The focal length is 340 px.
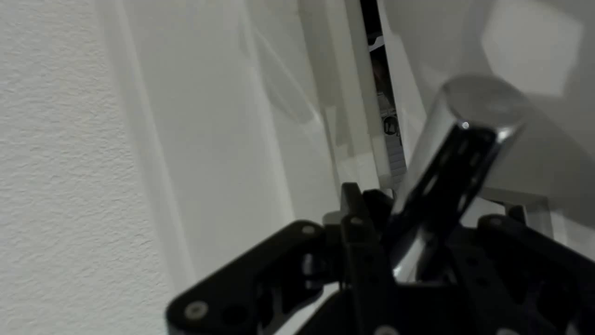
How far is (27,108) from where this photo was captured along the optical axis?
270 mm

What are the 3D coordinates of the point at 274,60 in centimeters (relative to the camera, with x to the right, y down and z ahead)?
(-1.4, -5.8, 18.2)

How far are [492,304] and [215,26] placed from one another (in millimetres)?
166

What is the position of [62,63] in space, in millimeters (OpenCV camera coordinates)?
(-192, -84, 276)

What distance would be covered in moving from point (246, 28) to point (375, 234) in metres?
0.125

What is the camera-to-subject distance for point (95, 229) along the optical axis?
28.9 centimetres

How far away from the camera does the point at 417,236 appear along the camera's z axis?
11.4 centimetres

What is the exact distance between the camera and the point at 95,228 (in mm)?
290

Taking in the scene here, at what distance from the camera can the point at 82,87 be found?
28.1cm

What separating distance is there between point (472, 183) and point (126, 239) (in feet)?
0.946

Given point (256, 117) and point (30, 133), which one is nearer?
point (256, 117)

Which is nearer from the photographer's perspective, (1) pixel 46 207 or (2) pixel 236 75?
(2) pixel 236 75

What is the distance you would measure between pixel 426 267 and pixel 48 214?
11.87 inches

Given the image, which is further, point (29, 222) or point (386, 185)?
point (29, 222)

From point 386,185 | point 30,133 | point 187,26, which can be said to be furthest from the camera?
point 30,133

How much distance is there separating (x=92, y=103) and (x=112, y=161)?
0.050 meters

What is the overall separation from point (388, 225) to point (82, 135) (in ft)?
0.881

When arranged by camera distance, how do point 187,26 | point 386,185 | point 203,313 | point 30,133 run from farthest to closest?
point 30,133
point 386,185
point 187,26
point 203,313

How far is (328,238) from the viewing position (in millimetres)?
124

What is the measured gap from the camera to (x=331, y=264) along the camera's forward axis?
4.89 inches

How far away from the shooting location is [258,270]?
3.86 inches

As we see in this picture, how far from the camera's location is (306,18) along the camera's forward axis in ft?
0.612

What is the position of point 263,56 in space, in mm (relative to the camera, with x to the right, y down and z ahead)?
(-20, -59, 181)
